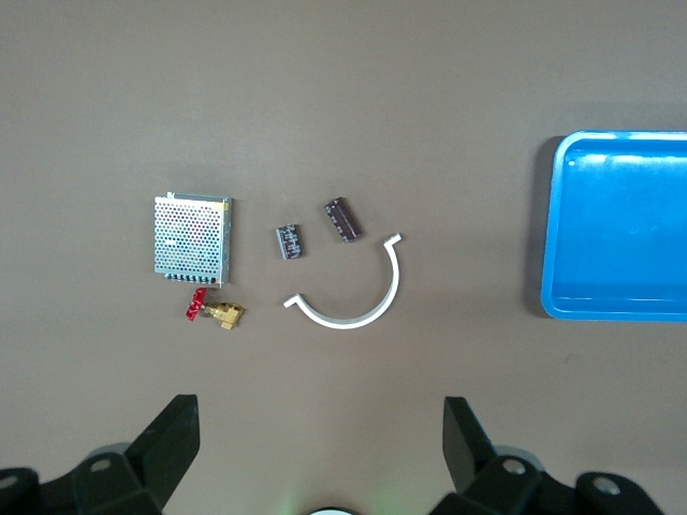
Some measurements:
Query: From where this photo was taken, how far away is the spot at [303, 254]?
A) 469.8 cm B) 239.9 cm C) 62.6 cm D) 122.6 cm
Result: C
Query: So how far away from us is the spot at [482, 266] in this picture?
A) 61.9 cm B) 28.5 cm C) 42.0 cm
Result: A
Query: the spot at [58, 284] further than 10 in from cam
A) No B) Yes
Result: B
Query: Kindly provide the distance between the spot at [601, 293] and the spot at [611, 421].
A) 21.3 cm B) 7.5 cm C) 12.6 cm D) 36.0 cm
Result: A
